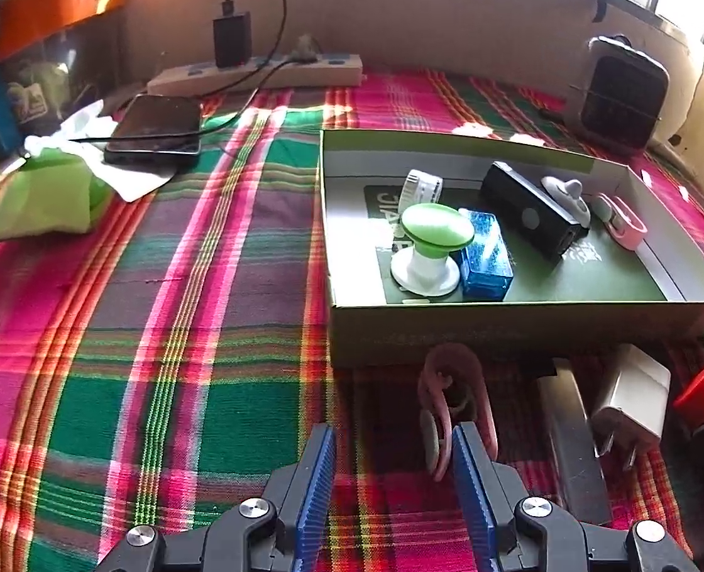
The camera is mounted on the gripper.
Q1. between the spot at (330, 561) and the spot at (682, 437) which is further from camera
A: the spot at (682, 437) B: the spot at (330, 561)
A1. A

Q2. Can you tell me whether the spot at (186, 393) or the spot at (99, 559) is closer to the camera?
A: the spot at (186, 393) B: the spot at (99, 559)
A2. B

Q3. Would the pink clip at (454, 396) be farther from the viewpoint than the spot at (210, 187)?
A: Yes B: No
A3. B

